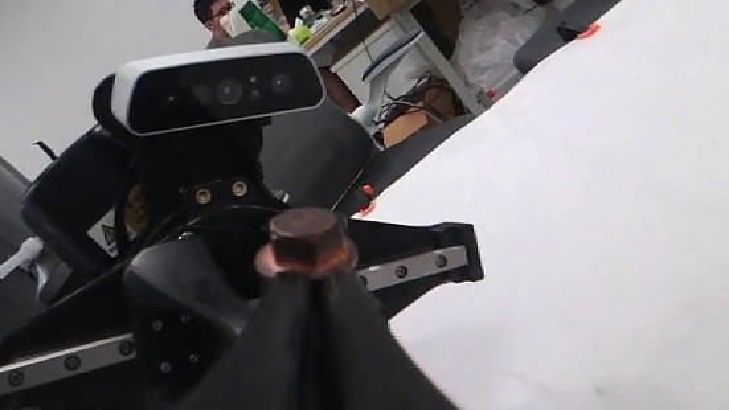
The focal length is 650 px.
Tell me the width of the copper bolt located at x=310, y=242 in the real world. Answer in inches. 0.6 in
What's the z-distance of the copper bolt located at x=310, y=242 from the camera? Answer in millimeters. 115 mm
